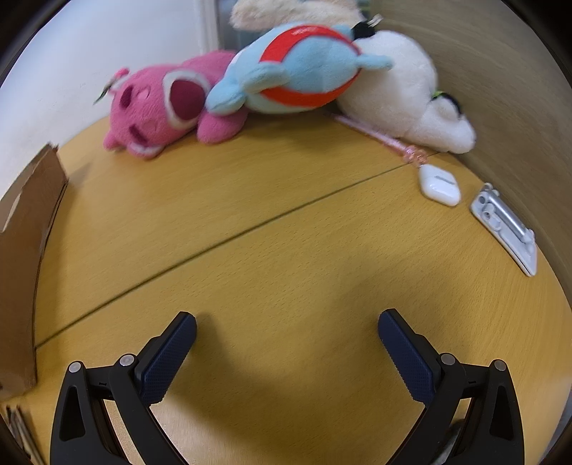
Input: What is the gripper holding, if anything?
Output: Nothing
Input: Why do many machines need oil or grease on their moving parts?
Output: It reduces friction and wear between the parts.
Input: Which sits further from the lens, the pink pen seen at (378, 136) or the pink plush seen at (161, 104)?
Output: the pink pen
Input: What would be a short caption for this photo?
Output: Open gripper over a wooden table
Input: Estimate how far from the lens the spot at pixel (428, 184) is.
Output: 0.163 m
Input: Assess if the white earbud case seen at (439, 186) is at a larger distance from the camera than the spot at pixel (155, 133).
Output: no
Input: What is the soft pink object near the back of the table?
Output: A plush toy
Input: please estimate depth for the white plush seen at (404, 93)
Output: 0.161 m
